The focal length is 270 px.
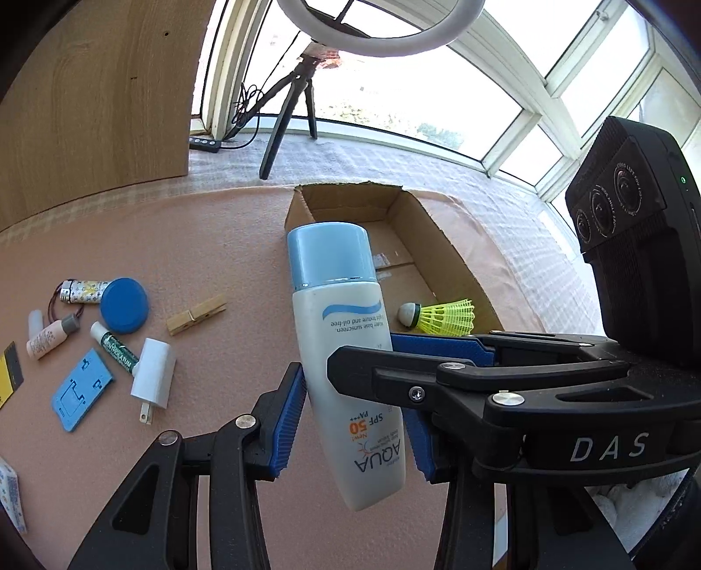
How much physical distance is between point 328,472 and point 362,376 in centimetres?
15.7

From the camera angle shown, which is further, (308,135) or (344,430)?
(308,135)

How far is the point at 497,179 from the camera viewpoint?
899 millimetres

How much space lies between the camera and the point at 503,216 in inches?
26.03

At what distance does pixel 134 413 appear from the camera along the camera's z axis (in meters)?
0.149

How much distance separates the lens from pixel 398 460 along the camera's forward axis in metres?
0.111

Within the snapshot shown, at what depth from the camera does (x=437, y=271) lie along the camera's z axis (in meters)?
0.337

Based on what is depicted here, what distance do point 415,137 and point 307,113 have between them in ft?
1.223

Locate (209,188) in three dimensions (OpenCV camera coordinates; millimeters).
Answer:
(-189, -147, 300)

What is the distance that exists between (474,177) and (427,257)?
1.962ft

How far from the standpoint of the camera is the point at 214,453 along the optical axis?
0.060 metres

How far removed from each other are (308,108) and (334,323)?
43.2 cm

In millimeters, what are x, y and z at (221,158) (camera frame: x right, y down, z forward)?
(-201, -216, 338)

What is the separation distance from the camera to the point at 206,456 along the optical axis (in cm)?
6.3

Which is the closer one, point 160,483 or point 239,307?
point 160,483

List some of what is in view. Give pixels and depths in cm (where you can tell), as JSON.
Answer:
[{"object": "ring-light tripod", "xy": [289, 101]}, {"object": "lighter", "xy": [83, 292]}, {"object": "white sunscreen bottle", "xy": [346, 333], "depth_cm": 11.1}, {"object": "wooden board", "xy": [97, 97]}, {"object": "box", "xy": [421, 246], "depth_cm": 34.8}]

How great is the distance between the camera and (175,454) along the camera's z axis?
5.5cm

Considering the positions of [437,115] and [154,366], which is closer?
[154,366]
